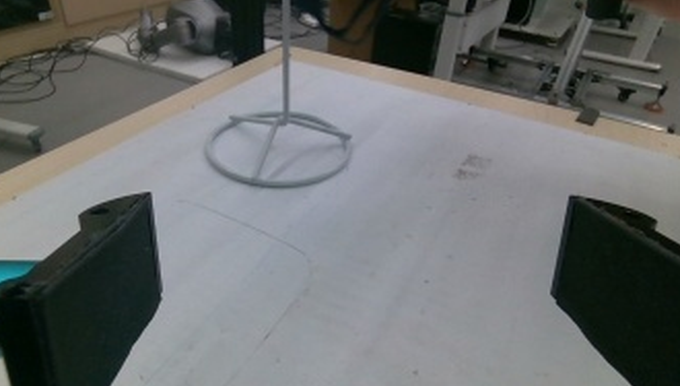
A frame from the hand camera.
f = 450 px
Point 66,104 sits 1857 mm from the camera.
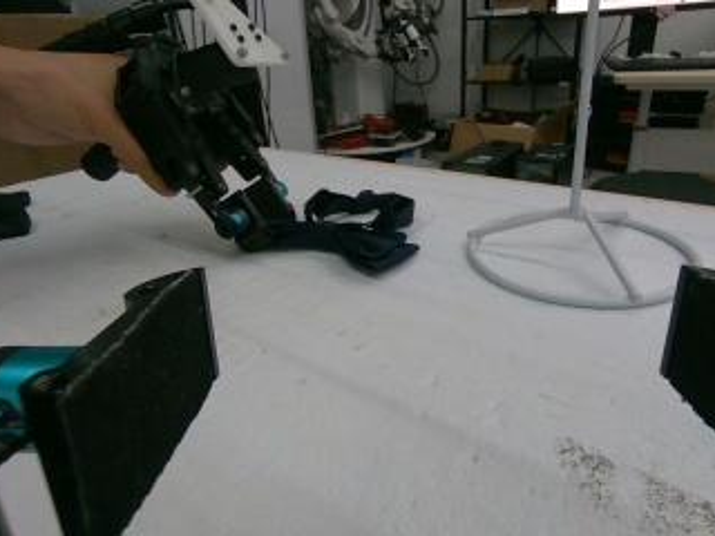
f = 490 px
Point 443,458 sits 166 mm from the camera.
